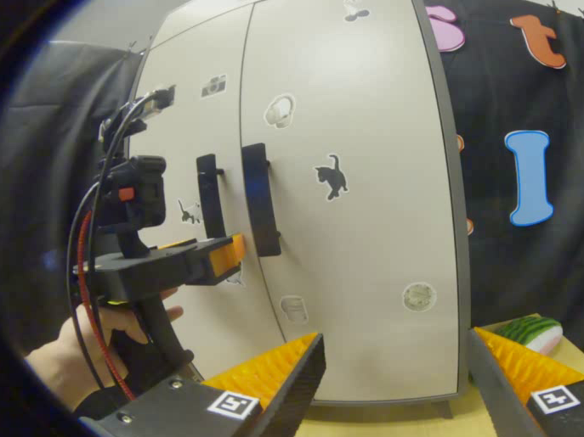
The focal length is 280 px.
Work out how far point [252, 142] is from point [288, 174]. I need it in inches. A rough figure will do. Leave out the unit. 3
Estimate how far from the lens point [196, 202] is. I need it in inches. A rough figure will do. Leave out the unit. 15
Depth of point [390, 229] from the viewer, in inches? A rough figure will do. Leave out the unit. 12
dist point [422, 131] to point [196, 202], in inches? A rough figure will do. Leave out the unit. 13
